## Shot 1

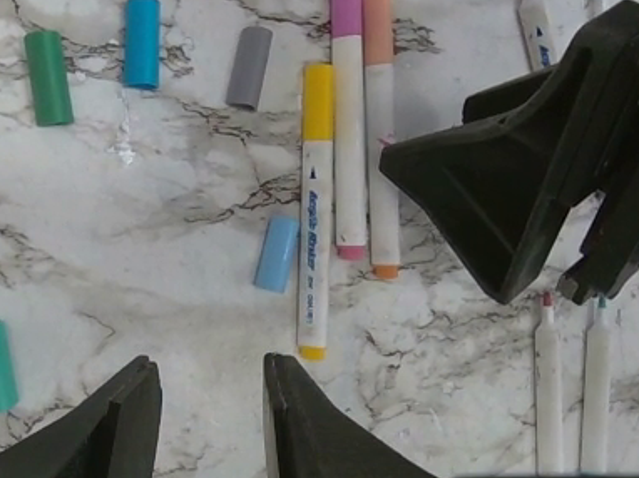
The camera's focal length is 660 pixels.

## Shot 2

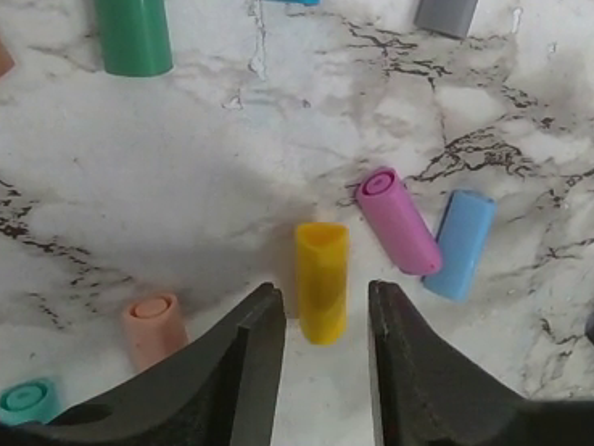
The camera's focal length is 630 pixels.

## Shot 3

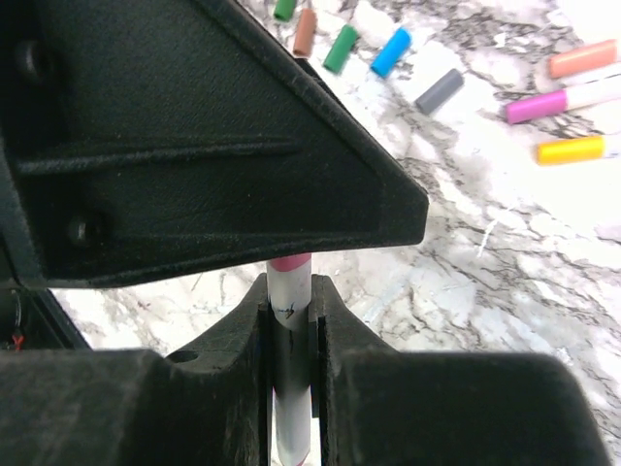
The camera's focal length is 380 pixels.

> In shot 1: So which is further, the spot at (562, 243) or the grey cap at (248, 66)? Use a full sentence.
Of the spot at (562, 243) and the grey cap at (248, 66), the more remote from the camera is the spot at (562, 243).
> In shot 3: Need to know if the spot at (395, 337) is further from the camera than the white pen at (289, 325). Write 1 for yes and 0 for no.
1
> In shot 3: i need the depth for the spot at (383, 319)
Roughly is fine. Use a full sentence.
The range from the camera to the spot at (383, 319) is 10 inches.
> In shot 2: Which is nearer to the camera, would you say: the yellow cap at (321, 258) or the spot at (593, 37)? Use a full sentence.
Of the spot at (593, 37) and the yellow cap at (321, 258), the one nearer the lens is the yellow cap at (321, 258).
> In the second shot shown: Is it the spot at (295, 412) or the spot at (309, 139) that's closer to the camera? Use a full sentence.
Checking the spot at (295, 412) against the spot at (309, 139), the one with less depth is the spot at (309, 139).
